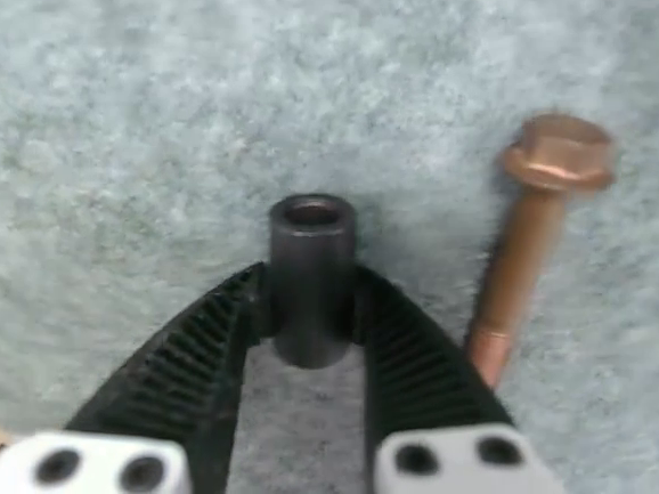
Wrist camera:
**Would the NumPy slice img[:, img.shape[1] // 2:] include the copper flanged bolt at (530, 245)?**
yes

**If the robot turns its camera a little to the right, does the copper flanged bolt at (530, 245) move toward the middle of the view?**
yes

